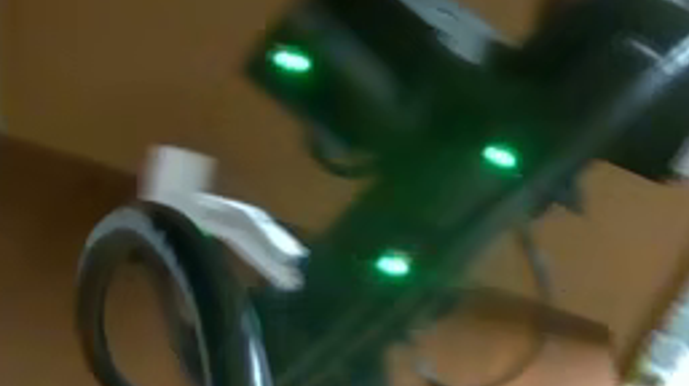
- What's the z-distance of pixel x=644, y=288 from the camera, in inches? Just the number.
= 39.0
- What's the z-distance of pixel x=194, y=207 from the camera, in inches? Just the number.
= 14.1
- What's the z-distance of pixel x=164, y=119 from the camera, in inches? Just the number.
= 40.1
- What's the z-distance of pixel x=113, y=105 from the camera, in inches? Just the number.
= 40.4
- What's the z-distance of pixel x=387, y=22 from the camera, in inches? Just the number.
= 13.0
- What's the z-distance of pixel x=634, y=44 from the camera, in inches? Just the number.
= 11.4
